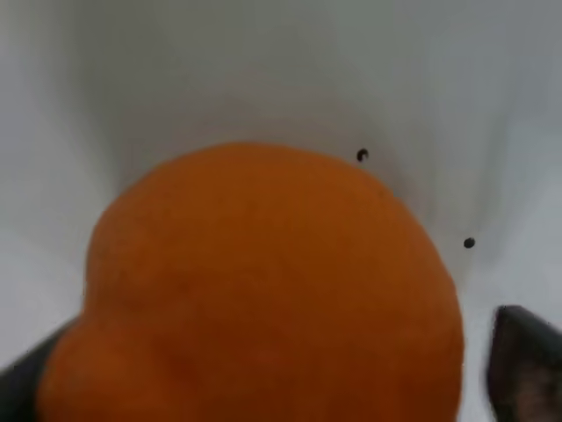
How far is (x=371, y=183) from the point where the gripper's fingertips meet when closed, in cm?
4.1

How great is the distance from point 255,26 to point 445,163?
57mm

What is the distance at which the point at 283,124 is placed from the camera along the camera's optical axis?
13.2cm

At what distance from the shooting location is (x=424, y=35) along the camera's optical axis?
0.126 meters

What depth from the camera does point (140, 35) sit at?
0.414 ft

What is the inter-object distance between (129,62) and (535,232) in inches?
4.33

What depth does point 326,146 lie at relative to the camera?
13.4 centimetres

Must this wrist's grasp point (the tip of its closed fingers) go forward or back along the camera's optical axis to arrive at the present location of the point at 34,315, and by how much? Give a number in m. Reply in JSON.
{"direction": "forward", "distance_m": 0.026}

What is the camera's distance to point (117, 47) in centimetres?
12.7

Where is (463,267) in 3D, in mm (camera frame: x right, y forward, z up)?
(48, 143, -15)

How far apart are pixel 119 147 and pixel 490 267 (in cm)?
10.0

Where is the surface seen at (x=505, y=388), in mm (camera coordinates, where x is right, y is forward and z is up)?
(51, 123, -40)

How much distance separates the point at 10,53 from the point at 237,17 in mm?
54

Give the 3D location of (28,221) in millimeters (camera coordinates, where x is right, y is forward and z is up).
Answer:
(-65, 139, -2)

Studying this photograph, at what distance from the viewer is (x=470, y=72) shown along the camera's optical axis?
12.8 centimetres

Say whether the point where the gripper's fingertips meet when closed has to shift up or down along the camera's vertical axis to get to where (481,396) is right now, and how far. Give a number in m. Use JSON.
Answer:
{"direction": "down", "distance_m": 0.023}

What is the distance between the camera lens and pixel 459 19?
0.125m

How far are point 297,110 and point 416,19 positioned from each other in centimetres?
3.4

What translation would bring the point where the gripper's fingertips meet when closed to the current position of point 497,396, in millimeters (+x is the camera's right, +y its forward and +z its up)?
(46, 3, -12)

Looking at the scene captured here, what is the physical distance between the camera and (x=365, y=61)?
0.128 meters

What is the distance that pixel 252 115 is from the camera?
5.17 inches

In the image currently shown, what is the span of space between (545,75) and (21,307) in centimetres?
14.6
